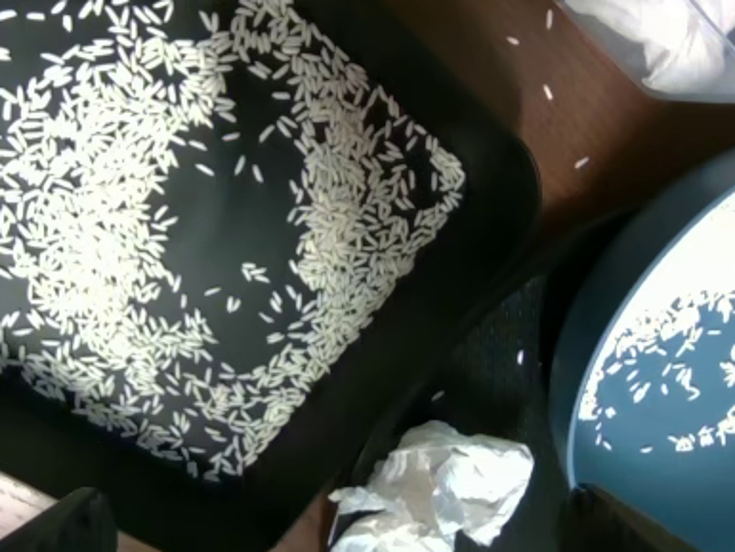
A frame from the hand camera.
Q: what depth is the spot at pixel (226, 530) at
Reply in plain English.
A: The depth is 22.9 cm.
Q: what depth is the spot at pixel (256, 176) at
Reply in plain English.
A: The depth is 22.2 cm.
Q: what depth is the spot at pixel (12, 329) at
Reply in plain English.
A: The depth is 21.1 cm.
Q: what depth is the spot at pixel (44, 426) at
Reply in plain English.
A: The depth is 21.7 cm.
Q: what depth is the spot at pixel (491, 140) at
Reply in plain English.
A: The depth is 22.7 cm.
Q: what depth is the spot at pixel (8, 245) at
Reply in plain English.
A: The depth is 20.4 cm.
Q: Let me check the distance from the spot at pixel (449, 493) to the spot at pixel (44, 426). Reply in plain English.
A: 15.4 cm or so.
